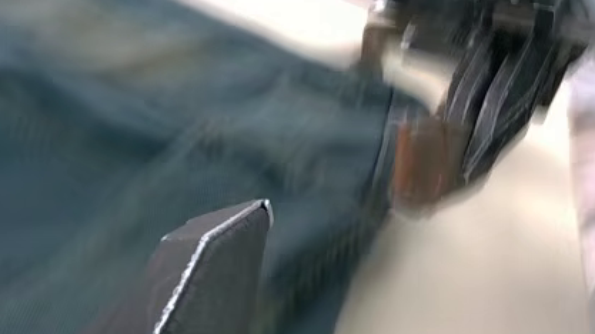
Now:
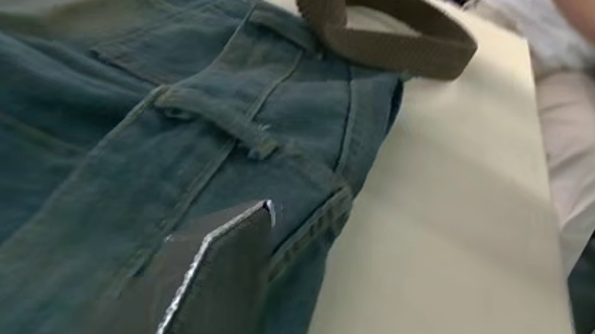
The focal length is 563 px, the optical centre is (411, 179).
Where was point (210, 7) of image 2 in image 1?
[259, 65]
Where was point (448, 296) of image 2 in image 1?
[472, 328]
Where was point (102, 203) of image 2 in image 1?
[148, 228]
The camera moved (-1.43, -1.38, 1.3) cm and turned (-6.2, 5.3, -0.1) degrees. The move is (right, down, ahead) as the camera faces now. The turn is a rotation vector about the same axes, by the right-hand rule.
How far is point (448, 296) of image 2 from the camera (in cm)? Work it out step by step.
Same point in image 1: (472, 328)
Lens distortion: small
Without the rotation = (472, 328) rotated by (6.2, -5.3, 0.1) degrees = (419, 264)
Parallax in y = 264 - 296 = -32 px
Pixels from centre = 264 - 179 = 85 px
Depth = (focal length * move down - pixels from centre * move ahead) / parallax = (563 * (-1.38) - 85 * 1.3) / (-32) = (-776.94 - 110.5) / (-32) = -887.44 / (-32) = 27.7 cm
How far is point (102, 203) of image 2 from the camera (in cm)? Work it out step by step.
Same point in image 1: (148, 228)
Lens distortion: small
Without the rotation = (148, 228) rotated by (6.2, -5.3, 0.1) degrees = (83, 167)
Parallax in y = 167 - 203 = -36 px
Pixels from centre = 167 - 179 = -12 px
Depth = (focal length * move down - pixels from centre * move ahead) / parallax = (563 * (-1.38) - (-12) * 1.3) / (-36) = (-776.94 - (-15.6)) / (-36) = -761.34 / (-36) = 21.1 cm
